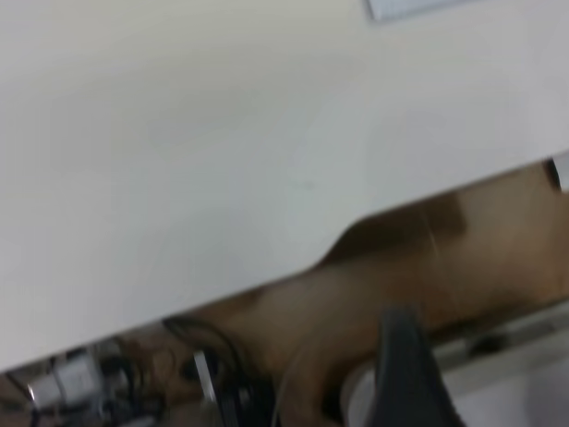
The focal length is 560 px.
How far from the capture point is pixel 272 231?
437 millimetres

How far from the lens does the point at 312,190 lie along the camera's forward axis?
442 millimetres

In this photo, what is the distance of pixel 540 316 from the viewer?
3.266 ft

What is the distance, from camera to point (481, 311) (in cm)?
139.5

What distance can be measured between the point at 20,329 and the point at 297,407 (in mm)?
1024

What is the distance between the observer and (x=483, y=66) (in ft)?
1.495

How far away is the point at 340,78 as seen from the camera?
452mm

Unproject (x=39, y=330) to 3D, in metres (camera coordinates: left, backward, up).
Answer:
(0.180, -0.423, -0.086)

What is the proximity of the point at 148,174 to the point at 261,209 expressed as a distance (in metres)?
0.091

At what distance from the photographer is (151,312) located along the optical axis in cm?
42.8

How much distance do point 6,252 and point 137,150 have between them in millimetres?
123

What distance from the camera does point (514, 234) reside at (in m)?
1.405

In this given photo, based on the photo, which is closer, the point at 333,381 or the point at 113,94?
the point at 113,94

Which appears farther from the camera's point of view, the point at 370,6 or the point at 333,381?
the point at 333,381

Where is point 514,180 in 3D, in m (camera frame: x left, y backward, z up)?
(-0.572, -1.407, 0.082)

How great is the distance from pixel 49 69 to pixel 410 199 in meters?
0.298

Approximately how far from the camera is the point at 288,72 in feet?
1.481

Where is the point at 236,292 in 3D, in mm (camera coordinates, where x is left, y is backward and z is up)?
(37, -433, -61)

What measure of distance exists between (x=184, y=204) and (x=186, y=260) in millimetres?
43

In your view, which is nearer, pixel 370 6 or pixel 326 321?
pixel 370 6

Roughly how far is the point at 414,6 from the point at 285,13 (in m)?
0.104
